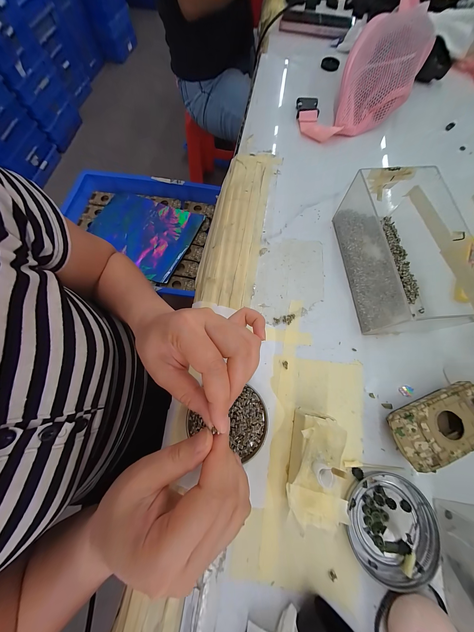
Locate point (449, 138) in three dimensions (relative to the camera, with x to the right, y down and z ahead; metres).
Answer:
(0.371, -0.310, 0.348)

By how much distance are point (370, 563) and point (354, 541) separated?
0.02m

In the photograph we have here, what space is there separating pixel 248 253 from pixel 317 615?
0.33 metres

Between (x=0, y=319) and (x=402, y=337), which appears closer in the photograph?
(x=0, y=319)

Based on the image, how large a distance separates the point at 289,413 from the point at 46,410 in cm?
22.0

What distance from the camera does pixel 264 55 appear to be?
0.42m

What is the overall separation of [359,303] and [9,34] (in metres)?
2.08

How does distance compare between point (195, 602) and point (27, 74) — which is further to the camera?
point (27, 74)

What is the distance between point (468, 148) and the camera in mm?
340

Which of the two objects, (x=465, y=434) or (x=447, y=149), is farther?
(x=447, y=149)

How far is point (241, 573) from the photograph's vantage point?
0.564ft

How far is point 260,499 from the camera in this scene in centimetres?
18.7

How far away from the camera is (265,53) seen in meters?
0.43

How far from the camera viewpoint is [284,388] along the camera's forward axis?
0.22m

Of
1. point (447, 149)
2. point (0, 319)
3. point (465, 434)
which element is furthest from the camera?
point (447, 149)

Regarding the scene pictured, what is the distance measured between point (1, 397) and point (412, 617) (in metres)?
0.35

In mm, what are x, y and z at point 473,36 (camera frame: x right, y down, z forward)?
(467, -551, 394)

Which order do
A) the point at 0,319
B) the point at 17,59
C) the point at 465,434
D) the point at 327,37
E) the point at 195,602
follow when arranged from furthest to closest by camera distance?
the point at 17,59, the point at 327,37, the point at 465,434, the point at 195,602, the point at 0,319

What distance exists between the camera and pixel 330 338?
23.6 cm

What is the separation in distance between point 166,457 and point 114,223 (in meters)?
0.71

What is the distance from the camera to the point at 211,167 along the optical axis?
135.2 cm

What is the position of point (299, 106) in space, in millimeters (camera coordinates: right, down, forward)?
(112, -378, 360)

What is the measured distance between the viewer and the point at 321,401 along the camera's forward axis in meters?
0.21
